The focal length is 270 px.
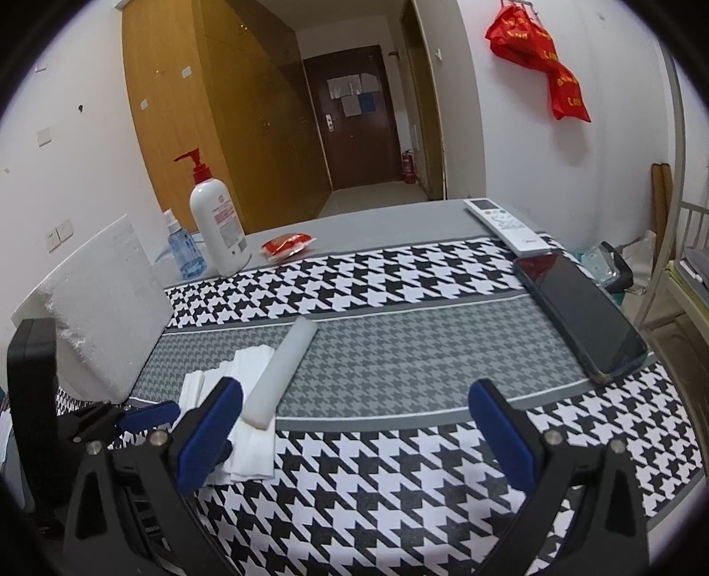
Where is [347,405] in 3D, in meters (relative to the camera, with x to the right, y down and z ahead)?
(-0.005, 0.072, 0.178)

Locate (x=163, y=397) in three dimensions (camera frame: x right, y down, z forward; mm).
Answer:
(-190, 95, 208)

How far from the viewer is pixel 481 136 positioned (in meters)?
0.959

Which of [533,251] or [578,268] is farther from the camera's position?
[533,251]

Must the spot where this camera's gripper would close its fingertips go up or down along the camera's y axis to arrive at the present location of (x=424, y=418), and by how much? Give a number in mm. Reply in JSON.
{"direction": "down", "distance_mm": 38}

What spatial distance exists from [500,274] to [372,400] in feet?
0.623

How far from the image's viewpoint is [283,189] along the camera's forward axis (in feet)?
6.481

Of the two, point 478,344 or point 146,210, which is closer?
point 478,344

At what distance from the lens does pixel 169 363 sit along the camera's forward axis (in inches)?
9.74

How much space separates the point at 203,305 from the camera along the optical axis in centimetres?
33.1

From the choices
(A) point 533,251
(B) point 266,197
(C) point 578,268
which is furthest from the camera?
(B) point 266,197

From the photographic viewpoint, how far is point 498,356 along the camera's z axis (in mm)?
181

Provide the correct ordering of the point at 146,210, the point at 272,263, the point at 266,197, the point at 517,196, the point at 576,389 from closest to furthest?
1. the point at 576,389
2. the point at 272,263
3. the point at 517,196
4. the point at 146,210
5. the point at 266,197

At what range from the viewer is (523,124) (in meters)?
0.857

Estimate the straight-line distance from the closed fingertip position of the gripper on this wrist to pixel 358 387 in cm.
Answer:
6.5

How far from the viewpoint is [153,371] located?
0.783 ft

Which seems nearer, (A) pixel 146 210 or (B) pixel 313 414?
(B) pixel 313 414

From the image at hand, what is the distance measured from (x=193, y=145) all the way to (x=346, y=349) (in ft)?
5.052

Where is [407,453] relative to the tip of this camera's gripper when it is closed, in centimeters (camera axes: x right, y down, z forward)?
(3.0, 5.4, 1.2)

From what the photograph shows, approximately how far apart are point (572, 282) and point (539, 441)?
8.78 inches

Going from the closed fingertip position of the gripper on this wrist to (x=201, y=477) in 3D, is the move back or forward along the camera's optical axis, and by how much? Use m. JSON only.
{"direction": "back", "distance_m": 0.066}

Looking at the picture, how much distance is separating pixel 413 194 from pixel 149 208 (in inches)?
104.85

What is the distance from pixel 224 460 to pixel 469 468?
15.6 cm

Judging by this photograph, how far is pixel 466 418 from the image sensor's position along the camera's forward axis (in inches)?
5.94

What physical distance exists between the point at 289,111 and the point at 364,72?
1456 mm

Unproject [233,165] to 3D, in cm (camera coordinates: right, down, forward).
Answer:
(-67.7, -76.2, 126.9)

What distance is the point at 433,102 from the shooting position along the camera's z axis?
1.952m
